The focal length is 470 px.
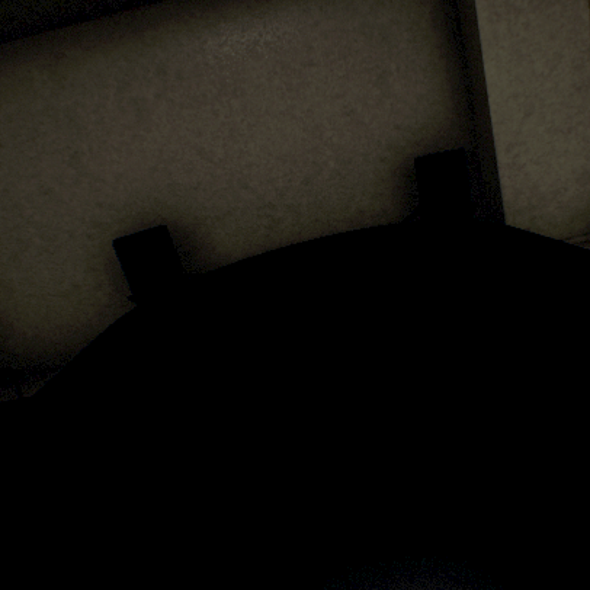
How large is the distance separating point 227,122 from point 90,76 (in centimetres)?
127

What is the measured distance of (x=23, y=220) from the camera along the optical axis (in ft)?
15.5

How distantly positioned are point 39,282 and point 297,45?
3.44 m

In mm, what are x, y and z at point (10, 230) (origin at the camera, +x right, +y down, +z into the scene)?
(-2755, -647, 4741)

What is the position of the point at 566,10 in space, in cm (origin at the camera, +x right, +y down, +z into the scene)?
(234, -245, 383)

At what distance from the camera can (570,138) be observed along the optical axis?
4119mm

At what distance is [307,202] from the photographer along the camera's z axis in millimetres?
4671

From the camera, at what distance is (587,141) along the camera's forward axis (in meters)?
4.13

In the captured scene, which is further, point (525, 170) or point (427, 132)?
point (427, 132)

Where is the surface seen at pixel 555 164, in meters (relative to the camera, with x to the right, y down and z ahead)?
(2.45, -1.23, 4.19)

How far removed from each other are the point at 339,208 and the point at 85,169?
2476 millimetres

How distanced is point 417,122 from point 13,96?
12.3 feet

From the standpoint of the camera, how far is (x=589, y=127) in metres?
4.09

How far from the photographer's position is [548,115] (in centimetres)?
406

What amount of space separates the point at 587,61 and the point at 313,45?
8.05ft

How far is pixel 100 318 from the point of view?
16.4 ft

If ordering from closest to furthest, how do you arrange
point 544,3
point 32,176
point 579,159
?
1. point 544,3
2. point 579,159
3. point 32,176

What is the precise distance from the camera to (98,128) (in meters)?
4.48

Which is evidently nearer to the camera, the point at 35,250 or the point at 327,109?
the point at 327,109

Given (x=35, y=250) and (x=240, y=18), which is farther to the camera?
(x=35, y=250)

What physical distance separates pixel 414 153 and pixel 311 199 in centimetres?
112

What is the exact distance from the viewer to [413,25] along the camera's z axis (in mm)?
4225

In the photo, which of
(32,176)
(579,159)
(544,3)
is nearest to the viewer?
(544,3)
